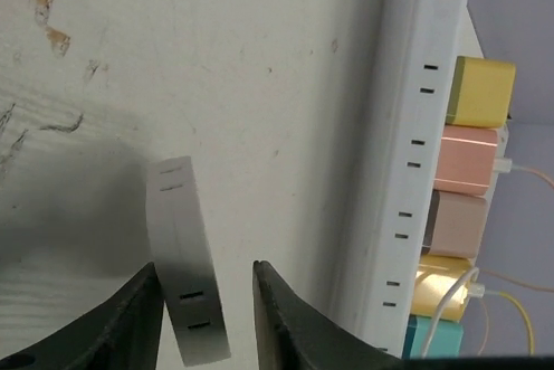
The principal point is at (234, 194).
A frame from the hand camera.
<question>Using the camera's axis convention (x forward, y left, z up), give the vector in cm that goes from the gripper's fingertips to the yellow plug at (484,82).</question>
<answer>(10.7, -15.6, 9.1)</answer>
